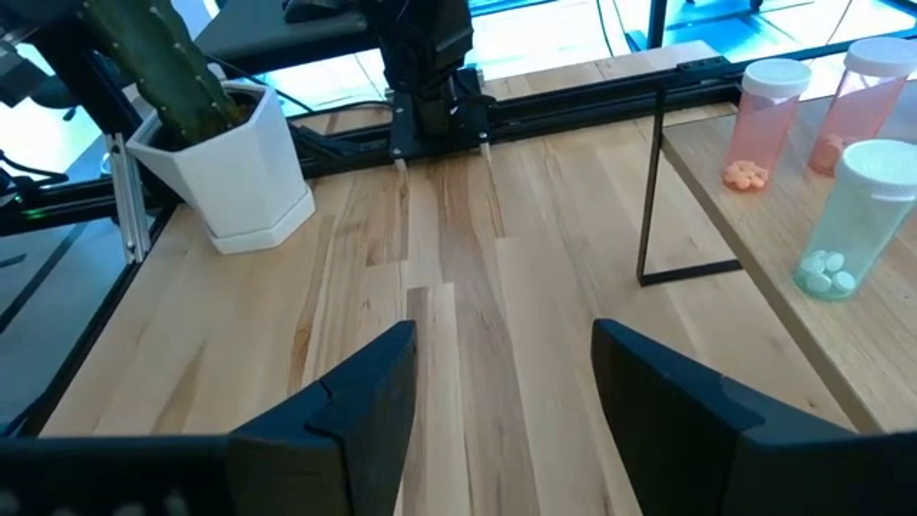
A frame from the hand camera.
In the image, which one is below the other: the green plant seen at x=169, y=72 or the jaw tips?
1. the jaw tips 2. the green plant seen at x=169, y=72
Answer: 1. the jaw tips
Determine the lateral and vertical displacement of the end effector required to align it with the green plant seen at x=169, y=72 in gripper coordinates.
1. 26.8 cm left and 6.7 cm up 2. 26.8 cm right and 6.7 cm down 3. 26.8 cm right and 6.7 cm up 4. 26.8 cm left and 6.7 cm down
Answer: 1. 26.8 cm left and 6.7 cm up
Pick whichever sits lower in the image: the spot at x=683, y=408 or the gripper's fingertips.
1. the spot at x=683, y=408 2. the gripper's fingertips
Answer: 1. the spot at x=683, y=408
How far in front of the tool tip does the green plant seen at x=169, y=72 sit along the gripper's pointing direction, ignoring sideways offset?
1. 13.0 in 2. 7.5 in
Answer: 1. 13.0 in
